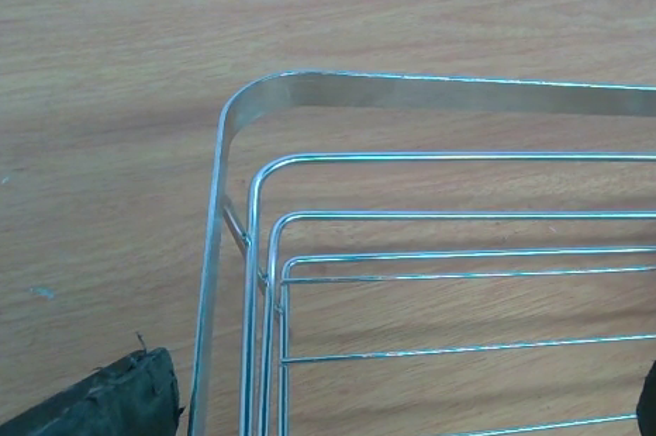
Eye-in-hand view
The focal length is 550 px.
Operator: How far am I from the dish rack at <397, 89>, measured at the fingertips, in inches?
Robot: 4 inches from the fingertips.
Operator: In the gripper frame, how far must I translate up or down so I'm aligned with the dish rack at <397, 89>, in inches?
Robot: The gripper should go 1 inch up.
